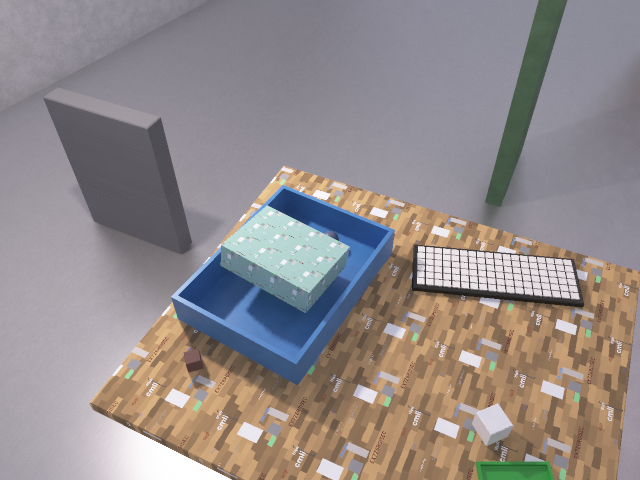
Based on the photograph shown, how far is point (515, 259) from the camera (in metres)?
1.278

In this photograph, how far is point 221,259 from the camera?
3.891 ft

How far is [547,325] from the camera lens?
3.852 feet

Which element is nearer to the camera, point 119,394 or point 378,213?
point 119,394

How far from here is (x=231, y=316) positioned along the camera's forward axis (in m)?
1.195

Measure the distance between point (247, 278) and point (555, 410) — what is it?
639 millimetres

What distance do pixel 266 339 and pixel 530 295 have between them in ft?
1.852

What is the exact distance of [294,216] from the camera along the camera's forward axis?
1.403 metres

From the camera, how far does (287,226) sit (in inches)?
48.26

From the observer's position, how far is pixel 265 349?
3.480 ft

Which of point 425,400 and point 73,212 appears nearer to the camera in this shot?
point 425,400

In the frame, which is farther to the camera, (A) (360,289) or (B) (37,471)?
(B) (37,471)

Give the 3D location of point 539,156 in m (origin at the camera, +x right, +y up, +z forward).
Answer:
(1.082, 0.411, 2.810)

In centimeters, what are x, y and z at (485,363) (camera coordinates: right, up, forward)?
(32.3, -24.1, 111.4)

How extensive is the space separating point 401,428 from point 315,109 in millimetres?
2350

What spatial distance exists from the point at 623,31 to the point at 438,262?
3.285 metres

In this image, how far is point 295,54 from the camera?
139.49 inches
